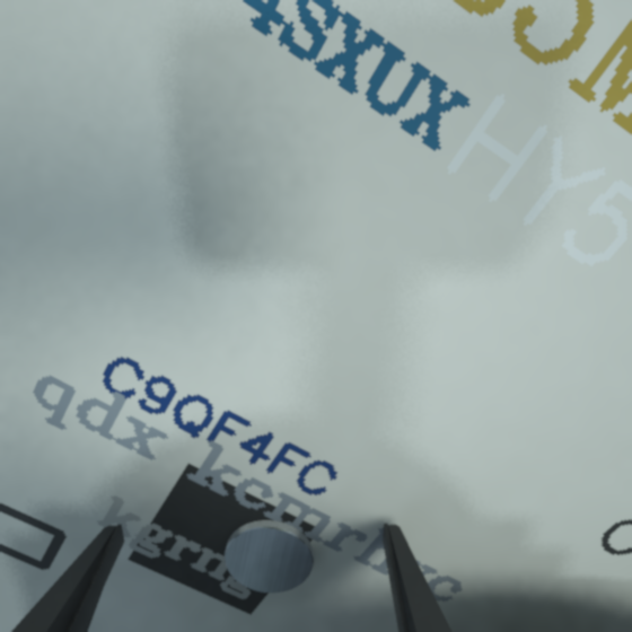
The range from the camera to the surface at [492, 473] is 9 cm.
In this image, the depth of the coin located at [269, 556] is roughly 9 cm.
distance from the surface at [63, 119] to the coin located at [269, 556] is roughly 9 cm
